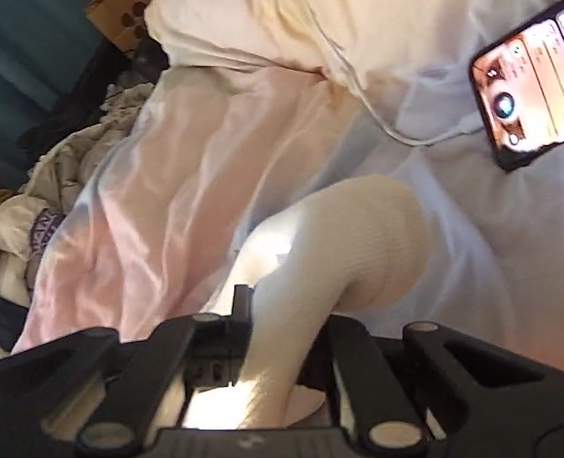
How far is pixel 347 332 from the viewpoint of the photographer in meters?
0.097

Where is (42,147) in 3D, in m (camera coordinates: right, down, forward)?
(-0.642, -0.208, 1.205)

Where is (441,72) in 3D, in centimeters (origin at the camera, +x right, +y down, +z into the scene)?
(11.1, -10.5, 31.5)

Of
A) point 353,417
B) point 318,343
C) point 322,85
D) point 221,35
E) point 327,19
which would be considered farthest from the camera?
point 221,35

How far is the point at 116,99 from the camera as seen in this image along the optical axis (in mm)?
1364

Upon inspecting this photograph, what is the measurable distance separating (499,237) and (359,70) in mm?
193

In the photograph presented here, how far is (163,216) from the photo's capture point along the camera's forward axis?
0.465 metres

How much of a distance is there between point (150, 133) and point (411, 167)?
0.348 metres

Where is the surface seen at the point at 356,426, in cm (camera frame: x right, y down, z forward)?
(1.0, 2.7, 6.2)

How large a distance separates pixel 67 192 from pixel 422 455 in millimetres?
1140

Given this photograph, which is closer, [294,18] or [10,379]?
[10,379]

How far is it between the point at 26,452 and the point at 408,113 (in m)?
0.335

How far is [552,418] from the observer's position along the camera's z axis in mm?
59

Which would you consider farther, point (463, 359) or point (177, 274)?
point (177, 274)

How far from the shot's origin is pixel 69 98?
147.2 centimetres

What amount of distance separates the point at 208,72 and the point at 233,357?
1.792 feet

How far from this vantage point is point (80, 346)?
81 millimetres

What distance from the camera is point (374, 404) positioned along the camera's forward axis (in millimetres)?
68

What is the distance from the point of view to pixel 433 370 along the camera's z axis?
3.08 inches

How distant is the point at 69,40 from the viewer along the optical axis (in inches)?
59.97

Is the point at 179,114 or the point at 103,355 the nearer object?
the point at 103,355

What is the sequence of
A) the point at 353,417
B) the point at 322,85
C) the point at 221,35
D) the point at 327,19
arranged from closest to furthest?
the point at 353,417 → the point at 327,19 → the point at 322,85 → the point at 221,35

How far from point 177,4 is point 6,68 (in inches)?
43.86
